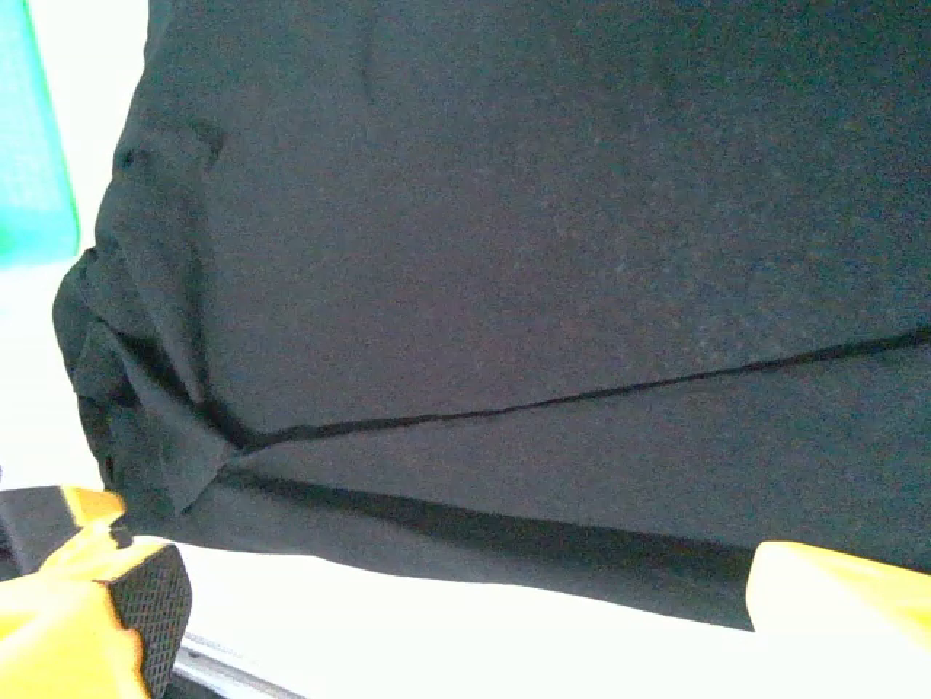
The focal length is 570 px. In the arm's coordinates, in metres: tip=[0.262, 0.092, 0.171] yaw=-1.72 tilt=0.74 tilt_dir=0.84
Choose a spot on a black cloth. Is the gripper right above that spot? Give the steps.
Black cloth: pixel (534, 291)
Going straight down, the gripper lands at: (718, 421)
Offset right in the picture ≈ -0.081 m
Offset up in the picture ≈ 0.053 m
Picture right, in the arm's axes = (cos(yaw), sin(yaw)) = (cos(-1.72), sin(-1.72)) = (-0.149, -0.989)
Picture up, in the arm's axes = (-sin(yaw), cos(yaw)) = (0.989, -0.149)
Move = offset right * picture right + offset up * picture up = -0.081 * (-0.149, -0.989) + 0.053 * (0.989, -0.149) = (0.064, 0.072) m
New position = tip + move = (0.262, 0.092) + (0.064, 0.072) = (0.326, 0.164) m
Length of the move = sqrt(0.064^2 + 0.072^2) = 0.096 m
Lined up (within 0.02 m)? 0.096 >= 0.02, so no
